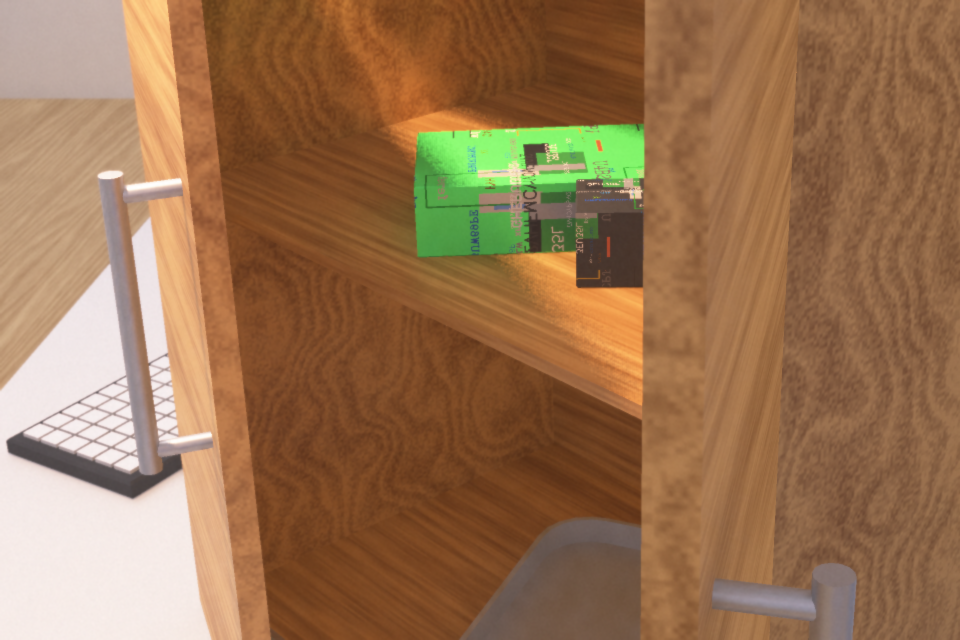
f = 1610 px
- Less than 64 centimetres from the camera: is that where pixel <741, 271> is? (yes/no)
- yes
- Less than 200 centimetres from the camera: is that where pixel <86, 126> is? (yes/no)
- no
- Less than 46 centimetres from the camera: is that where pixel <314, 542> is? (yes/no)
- no
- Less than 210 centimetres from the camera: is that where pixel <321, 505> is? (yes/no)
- yes
